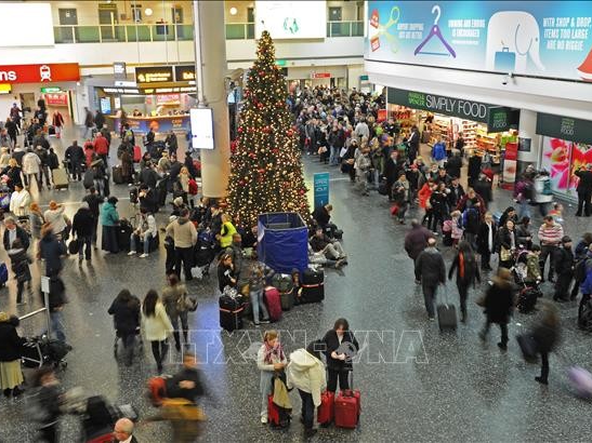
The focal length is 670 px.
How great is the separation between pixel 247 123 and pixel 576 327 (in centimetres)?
728

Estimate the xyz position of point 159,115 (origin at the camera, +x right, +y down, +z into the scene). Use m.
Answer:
(-6.05, -4.73, 29.74)

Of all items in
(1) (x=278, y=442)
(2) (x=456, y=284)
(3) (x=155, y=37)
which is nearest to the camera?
(1) (x=278, y=442)

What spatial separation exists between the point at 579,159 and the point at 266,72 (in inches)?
353

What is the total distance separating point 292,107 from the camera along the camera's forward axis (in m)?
31.0

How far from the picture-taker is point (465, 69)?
802 inches

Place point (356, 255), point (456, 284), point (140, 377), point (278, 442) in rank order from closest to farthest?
1. point (278, 442)
2. point (140, 377)
3. point (456, 284)
4. point (356, 255)

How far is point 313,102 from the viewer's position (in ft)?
104

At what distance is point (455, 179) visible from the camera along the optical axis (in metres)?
15.3

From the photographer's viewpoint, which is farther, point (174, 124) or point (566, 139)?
point (174, 124)

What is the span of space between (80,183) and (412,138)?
10579 mm

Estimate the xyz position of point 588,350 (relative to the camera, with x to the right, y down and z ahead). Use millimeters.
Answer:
(4180, 1850, 9579)

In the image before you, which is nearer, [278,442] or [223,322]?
[278,442]

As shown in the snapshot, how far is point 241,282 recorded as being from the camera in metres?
10.8

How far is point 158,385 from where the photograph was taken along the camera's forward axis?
7.33 meters

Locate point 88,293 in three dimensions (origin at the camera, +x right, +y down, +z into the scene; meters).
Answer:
(-3.69, 1.28, 11.90)

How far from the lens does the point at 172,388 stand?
699cm

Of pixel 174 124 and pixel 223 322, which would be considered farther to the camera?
pixel 174 124

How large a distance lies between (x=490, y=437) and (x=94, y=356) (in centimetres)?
548

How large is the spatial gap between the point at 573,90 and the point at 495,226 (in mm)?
5620

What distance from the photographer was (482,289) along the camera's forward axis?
11.9 metres

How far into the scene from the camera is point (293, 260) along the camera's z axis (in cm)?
1209

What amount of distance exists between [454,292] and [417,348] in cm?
224
